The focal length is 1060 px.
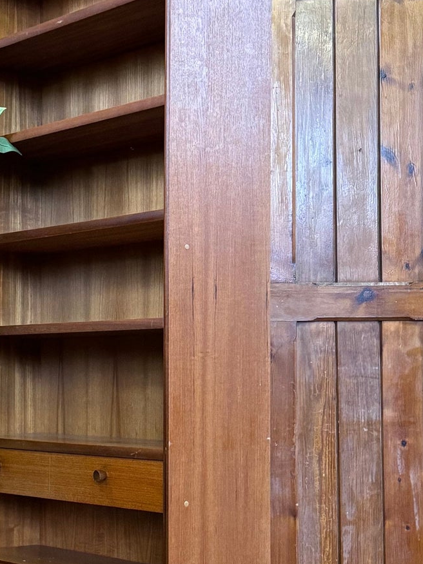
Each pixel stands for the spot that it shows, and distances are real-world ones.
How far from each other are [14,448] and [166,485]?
0.70m

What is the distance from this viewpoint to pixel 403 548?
3.58 m

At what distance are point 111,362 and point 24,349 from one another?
1.10 feet

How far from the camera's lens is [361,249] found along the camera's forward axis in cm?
365

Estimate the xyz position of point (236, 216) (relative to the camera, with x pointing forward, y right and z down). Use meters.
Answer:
(2.80, 0.07, -0.17)

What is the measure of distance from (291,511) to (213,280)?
1.16 m

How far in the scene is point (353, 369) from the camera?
11.9 ft

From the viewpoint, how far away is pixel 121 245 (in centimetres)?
336

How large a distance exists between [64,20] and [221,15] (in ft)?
1.56

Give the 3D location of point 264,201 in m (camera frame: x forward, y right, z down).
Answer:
(2.86, 0.14, -0.21)

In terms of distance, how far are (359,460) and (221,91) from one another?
1.45 metres

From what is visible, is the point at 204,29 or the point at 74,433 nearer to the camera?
the point at 204,29

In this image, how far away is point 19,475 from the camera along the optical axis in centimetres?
310

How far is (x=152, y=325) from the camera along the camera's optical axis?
2.72m

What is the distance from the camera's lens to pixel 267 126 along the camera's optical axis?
2877mm

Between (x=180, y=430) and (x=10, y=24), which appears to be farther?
(x=10, y=24)

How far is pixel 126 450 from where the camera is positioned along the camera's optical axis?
9.06 ft

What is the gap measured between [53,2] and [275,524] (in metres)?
1.90

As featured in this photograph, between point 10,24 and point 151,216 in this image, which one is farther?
point 10,24

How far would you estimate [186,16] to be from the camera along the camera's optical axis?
2.72 metres

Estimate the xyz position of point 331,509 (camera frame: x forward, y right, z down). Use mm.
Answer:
(3579, 403, 770)
